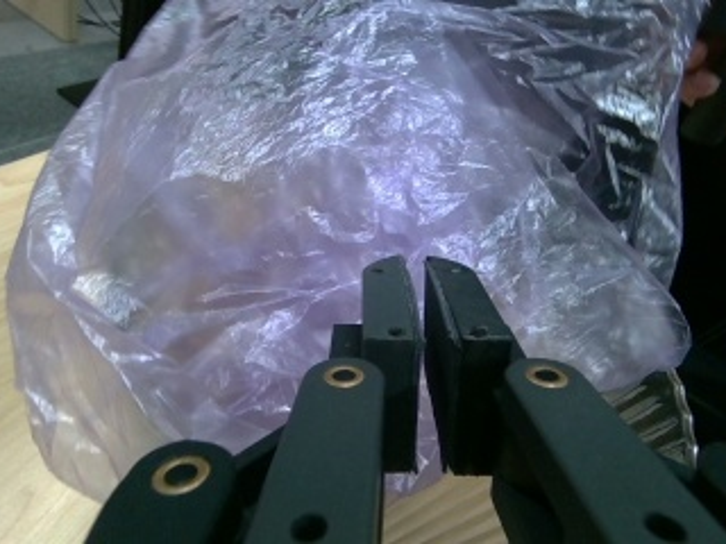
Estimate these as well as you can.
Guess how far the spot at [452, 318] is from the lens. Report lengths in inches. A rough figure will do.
3 in from the camera.
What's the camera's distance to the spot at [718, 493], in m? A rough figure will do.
Its depth is about 0.05 m.
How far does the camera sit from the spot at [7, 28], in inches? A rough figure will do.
That's 65 in.
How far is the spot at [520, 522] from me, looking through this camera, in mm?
About 68 mm from the camera.
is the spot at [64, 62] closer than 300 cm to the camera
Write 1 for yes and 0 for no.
1
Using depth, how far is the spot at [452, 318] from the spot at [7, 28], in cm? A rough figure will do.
I get 215 cm.
